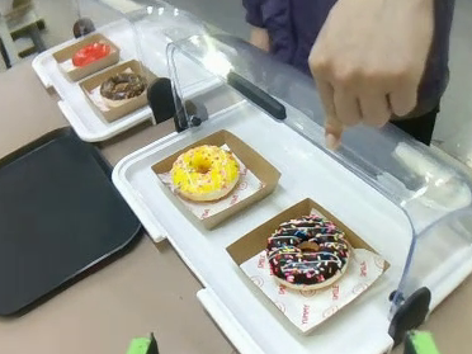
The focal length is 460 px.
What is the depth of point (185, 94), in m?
0.655
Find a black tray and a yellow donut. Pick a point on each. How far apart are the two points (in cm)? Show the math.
Black tray: pixel (43, 217), depth ≈ 63.7 cm
Yellow donut: pixel (207, 170), depth ≈ 64.1 cm
Gap across the image ≈ 26.1 cm
Depth gap = 64.1 − 63.7 = 0.4 cm
Straight-line distance = √(gap across the image² + depth gap²) = √(26.1² + 0.4²) = 26.1 cm
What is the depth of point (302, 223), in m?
0.529
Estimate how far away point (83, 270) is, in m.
0.547
